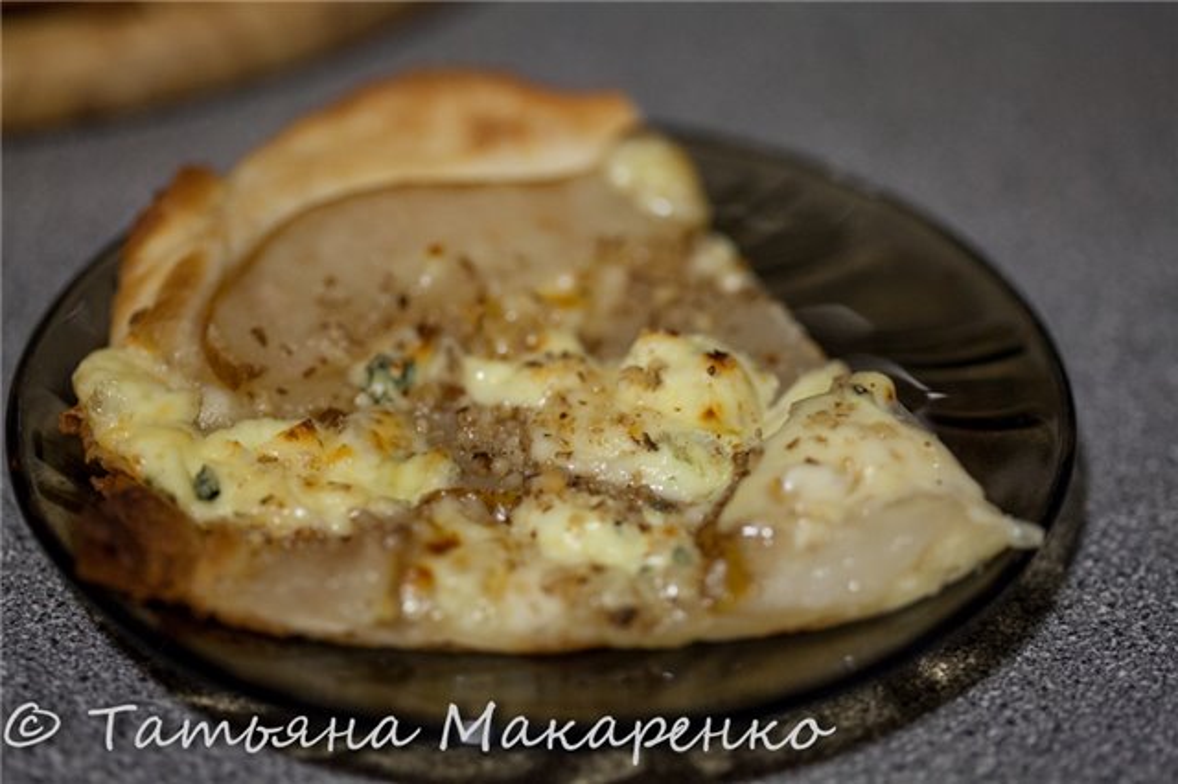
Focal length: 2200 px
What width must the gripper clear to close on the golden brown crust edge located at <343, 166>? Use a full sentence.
To fit around the golden brown crust edge located at <343, 166>, the fingers should spread 16 millimeters.
